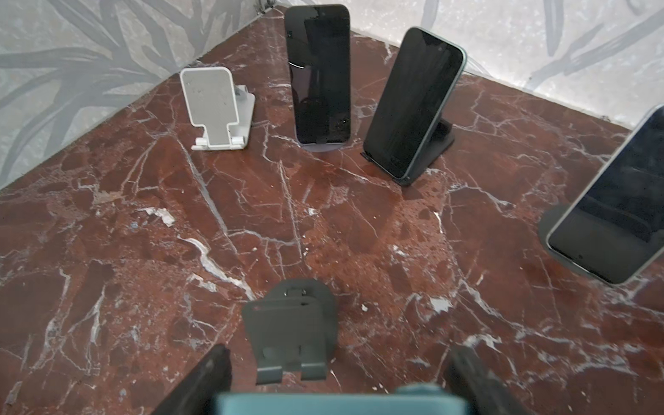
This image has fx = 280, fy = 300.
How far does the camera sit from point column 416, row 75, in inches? Roughly 11.7 in from the viewpoint.
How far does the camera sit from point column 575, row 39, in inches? Roughly 15.9 in from the viewpoint.
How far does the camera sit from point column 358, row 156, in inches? Roughly 15.7 in from the viewpoint.
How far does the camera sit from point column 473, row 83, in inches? Roughly 18.3 in from the viewpoint.
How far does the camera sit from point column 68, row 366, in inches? Roughly 11.1 in from the viewpoint.
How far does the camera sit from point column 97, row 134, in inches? Roughly 17.3 in from the viewpoint.
